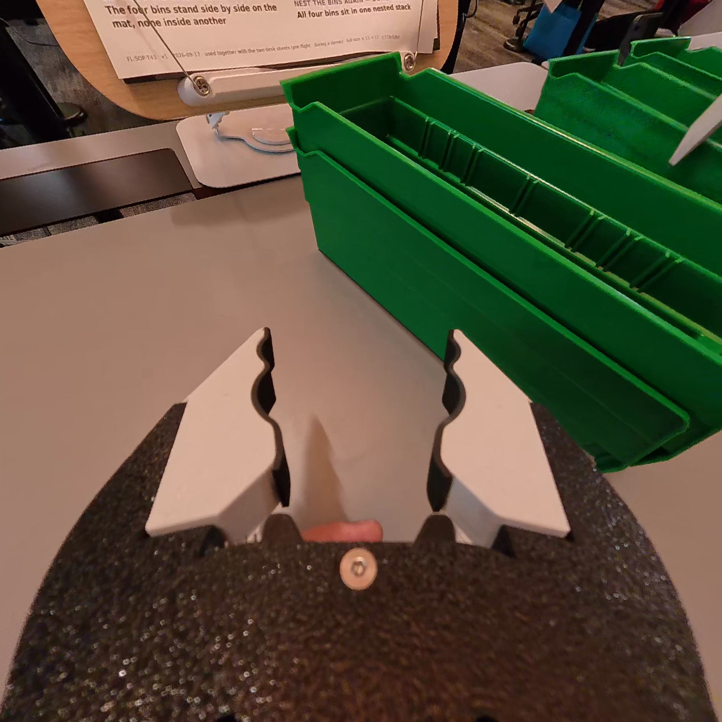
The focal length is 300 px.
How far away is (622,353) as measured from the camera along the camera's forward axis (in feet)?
0.408

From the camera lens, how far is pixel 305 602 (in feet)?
0.151

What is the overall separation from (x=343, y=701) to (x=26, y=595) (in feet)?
0.742

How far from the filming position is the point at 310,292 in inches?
10.80

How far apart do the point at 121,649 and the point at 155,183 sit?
0.425 m

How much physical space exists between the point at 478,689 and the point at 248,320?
9.99 inches

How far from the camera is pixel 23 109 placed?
1.526 ft

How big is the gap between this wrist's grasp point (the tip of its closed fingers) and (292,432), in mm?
99

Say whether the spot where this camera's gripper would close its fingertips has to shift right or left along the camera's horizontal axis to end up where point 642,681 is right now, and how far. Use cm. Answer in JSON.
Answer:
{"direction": "right", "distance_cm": 3.9}

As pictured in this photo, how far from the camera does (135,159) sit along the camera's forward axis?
35.6cm

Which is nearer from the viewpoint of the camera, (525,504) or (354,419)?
(525,504)

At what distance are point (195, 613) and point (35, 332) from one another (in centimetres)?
30.4

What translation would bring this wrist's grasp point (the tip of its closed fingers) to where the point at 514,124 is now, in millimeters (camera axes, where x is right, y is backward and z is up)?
(97, -38, 135)

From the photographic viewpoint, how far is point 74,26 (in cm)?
20.1

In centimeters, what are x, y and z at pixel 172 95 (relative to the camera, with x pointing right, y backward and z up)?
(-14.7, -23.6, 20.7)

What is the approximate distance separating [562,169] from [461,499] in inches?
8.44

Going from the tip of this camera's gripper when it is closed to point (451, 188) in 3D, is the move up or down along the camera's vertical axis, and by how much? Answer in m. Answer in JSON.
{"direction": "up", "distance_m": 0.067}

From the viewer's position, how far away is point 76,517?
17.7 cm

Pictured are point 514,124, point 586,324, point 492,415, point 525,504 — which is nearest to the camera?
point 525,504

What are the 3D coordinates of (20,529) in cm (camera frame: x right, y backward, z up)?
(-19.4, -17.3, -9.6)

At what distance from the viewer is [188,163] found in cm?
36.1

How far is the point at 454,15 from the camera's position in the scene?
0.991ft

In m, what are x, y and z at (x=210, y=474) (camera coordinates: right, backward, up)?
(-0.034, -0.069, -0.026)

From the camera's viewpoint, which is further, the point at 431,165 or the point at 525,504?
the point at 431,165

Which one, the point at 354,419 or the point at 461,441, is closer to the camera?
the point at 461,441

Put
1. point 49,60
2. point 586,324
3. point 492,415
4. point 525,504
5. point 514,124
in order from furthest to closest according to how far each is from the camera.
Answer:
point 49,60 → point 514,124 → point 586,324 → point 492,415 → point 525,504

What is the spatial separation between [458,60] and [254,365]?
3543 mm
